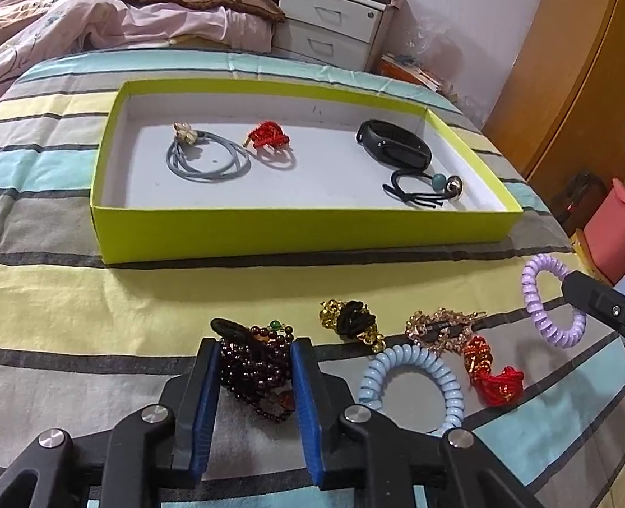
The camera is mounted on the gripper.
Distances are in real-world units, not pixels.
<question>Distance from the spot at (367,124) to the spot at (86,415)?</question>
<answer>27.0 centimetres</answer>
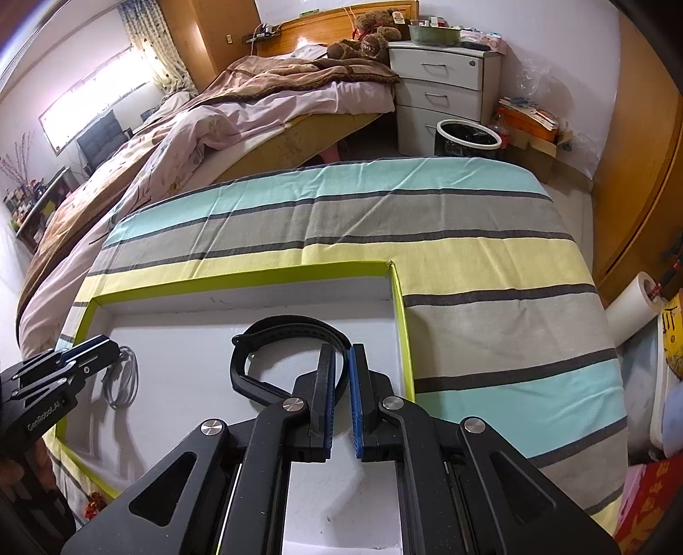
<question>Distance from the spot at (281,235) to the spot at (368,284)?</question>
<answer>9.7 centimetres</answer>
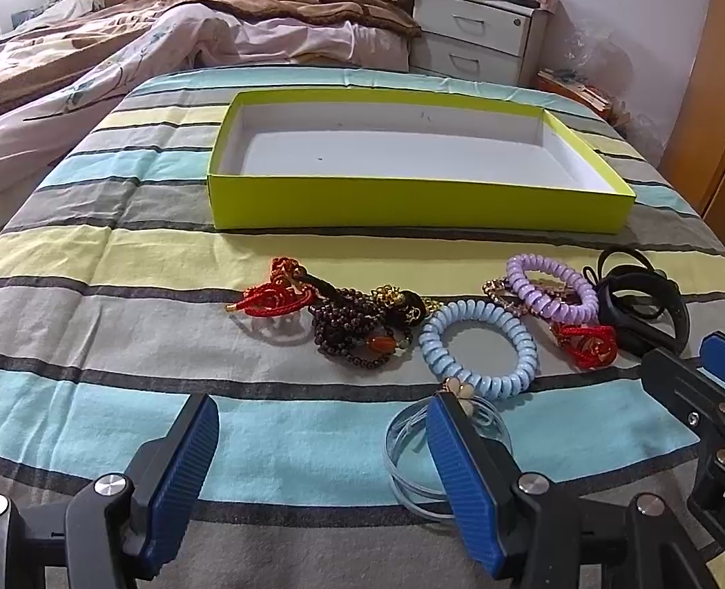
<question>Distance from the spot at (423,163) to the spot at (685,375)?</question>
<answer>23.2 centimetres</answer>
